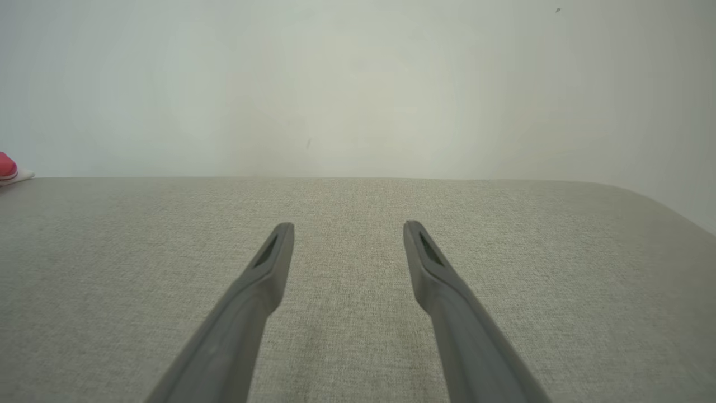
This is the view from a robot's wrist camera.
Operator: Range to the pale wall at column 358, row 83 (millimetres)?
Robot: It's about 435 mm away.
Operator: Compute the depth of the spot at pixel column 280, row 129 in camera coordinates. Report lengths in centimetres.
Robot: The depth is 48.2 cm.
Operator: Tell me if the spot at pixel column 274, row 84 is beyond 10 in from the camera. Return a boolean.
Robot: true
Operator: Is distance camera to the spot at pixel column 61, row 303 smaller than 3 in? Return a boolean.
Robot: false
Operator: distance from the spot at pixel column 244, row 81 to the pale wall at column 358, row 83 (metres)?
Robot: About 0.189 m.
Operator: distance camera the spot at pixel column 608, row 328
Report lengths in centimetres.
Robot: The camera is 15.2 cm from the spot at pixel column 608, row 328.
